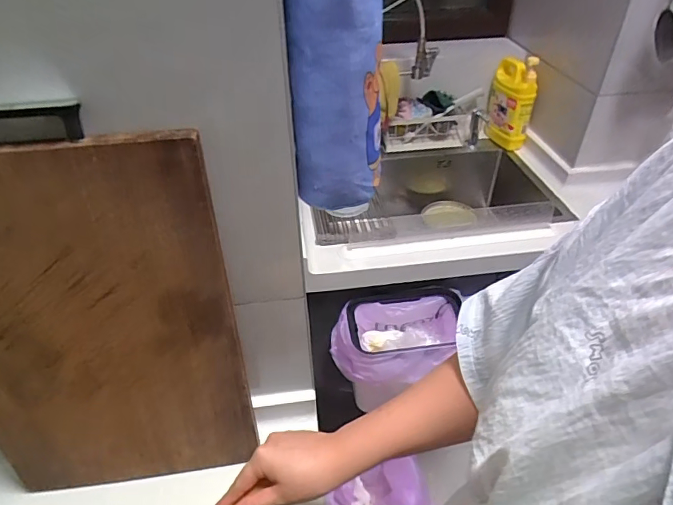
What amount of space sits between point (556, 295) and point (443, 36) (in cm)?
120.9

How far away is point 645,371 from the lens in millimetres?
193

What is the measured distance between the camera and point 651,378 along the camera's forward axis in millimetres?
191

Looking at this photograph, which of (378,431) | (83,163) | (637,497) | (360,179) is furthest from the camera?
(360,179)

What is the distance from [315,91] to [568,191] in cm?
85.5

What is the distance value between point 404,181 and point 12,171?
108.4 centimetres

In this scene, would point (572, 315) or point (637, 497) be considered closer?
point (637, 497)

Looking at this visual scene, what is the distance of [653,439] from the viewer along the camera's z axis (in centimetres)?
19.2

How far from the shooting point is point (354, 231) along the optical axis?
99.3cm

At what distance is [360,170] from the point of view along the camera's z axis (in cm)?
51.8

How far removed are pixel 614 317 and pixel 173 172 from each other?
0.336 meters

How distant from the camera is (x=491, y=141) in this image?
1.272 m

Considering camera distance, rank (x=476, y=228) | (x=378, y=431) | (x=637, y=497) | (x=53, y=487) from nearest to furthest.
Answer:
1. (x=637, y=497)
2. (x=378, y=431)
3. (x=53, y=487)
4. (x=476, y=228)

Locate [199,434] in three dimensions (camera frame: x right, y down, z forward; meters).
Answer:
(-0.172, 0.228, 0.576)

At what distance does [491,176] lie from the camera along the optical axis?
1.344 meters

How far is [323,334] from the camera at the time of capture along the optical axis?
1.074m

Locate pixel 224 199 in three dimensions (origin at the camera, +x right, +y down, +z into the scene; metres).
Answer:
(-0.166, -0.078, 0.677)

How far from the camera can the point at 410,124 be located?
1256 mm

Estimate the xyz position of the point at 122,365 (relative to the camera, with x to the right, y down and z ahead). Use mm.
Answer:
(-232, 123, 498)

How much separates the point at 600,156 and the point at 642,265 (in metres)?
0.990

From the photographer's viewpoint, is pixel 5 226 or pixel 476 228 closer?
pixel 5 226

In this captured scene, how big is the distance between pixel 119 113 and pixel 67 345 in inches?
10.37

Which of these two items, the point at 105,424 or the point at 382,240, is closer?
the point at 105,424
